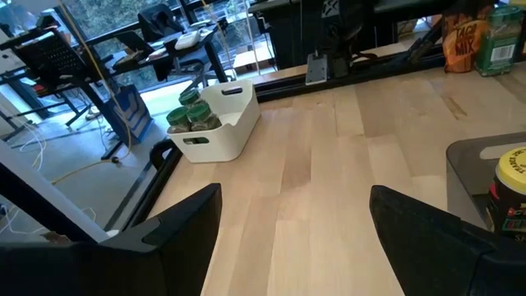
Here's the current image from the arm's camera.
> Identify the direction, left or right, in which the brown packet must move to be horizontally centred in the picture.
Left.
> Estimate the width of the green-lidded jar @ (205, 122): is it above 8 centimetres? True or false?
False.
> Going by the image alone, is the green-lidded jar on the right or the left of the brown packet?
Left.
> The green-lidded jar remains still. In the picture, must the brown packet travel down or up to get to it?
Down.
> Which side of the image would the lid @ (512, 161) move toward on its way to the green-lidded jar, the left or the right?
Left.
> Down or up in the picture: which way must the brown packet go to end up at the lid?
Down.
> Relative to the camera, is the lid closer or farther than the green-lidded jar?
Closer.
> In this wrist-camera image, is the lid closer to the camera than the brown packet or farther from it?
Closer.
